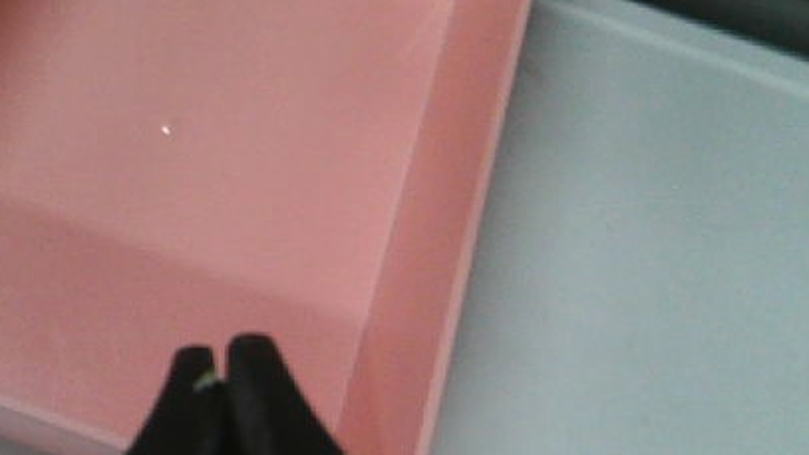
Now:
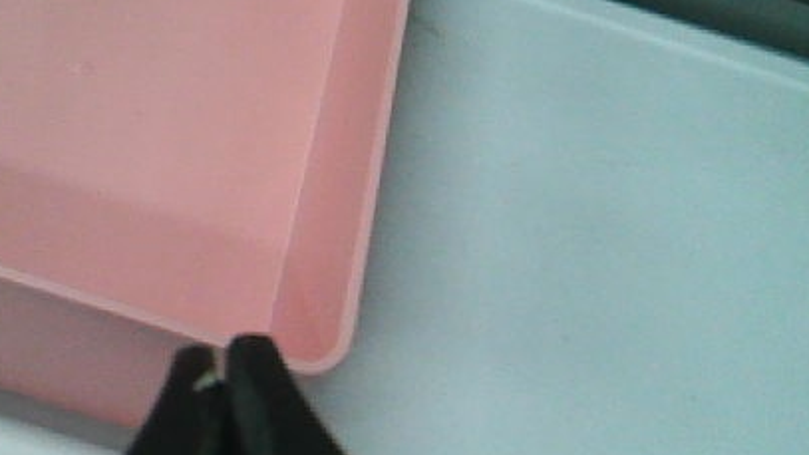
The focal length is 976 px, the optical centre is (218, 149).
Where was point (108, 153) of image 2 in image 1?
[195, 219]
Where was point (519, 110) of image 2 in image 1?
[622, 169]
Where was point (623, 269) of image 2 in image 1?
[715, 353]
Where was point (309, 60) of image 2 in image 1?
[403, 113]
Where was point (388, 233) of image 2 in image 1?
[472, 308]
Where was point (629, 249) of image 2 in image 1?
[724, 331]
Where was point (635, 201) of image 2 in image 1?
[737, 276]
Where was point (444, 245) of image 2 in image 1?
[529, 323]
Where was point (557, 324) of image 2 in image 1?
[640, 414]
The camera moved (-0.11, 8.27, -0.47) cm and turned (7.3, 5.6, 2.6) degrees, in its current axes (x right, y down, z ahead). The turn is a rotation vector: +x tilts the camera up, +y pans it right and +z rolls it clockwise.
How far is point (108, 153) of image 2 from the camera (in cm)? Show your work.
Match in image 1: (195, 219)
Lens distortion: small
Without the rotation = (195, 219) rotated by (-7.3, -5.6, -2.6) degrees = (104, 350)
Parallax in y = 350 − 153 = 197 px
Pixels from centre = 350 − 149 = 201 px
Depth = (focal length × move down − pixels from centre × move ahead) / parallax = (976 × 8.27 − 201 × (-0.47)) / 197 = (8071.52 − (-94.47)) / 197 = 8165.99 / 197 = 41.5 cm
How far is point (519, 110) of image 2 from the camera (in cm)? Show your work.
Match in image 1: (622, 169)
Lens distortion: small
Without the rotation = (622, 169) rotated by (-7.3, -5.6, -2.6) degrees = (521, 276)
Parallax in y = 276 − 110 = 166 px
Pixels from centre = 276 − 149 = 127 px
Depth = (focal length × move down − pixels from centre × move ahead) / parallax = (976 × 8.27 − 127 × (-0.47)) / 166 = (8071.52 − (-59.69)) / 166 = 8131.21 / 166 = 49.0 cm
